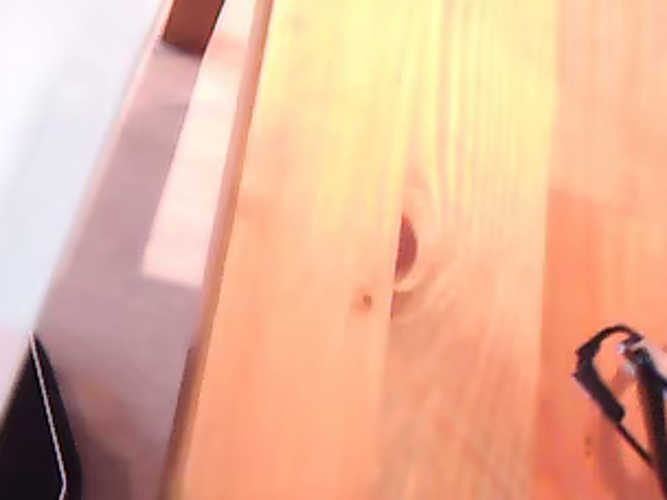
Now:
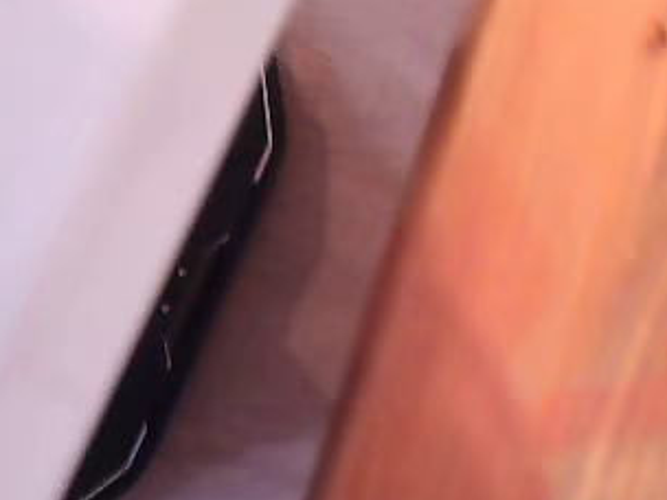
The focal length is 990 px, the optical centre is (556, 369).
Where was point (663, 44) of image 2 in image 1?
[369, 304]
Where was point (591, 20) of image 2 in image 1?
[304, 297]
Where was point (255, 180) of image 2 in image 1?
out of view
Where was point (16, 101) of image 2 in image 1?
out of view
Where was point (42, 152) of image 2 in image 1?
out of view
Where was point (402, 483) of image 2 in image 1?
out of view
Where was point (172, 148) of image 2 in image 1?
out of view
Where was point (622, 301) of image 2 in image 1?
out of view
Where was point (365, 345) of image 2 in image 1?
out of view
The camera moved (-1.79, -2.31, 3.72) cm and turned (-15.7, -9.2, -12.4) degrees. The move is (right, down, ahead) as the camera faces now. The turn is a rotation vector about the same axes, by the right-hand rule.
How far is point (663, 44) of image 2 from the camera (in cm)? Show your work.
Same point in image 1: (369, 304)
Lens distortion: small
Without the rotation = (369, 304) rotated by (15.7, 9.2, 12.4) degrees = (573, 0)
Disparity in x = 573 - 663 = -90 px
Pixels from centre = 573 - 556 = 17 px
Depth = (focal length × move right - pixels from centre × move ahead) / disparity = (990 × (-1.79) - 17 × 3.72) / (-90) = (-1772.1 - 63.24) / (-90) = -1835.34 / (-90) = 20.4 cm
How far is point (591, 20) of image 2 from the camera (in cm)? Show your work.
Same point in image 1: (304, 297)
Lens distortion: small
Without the rotation = (304, 297) rotated by (15.7, 9.2, 12.4) degrees = (509, -20)
Disparity in x = 509 - 591 = -82 px
Pixels from centre = 509 - 556 = -47 px
Depth = (focal length × move right - pixels from centre × move ahead) / disparity = (990 × (-1.79) - (-47) × 3.72) / (-82) = (-1772.1 - (-174.84)) / (-82) = -1597.26 / (-82) = 19.5 cm
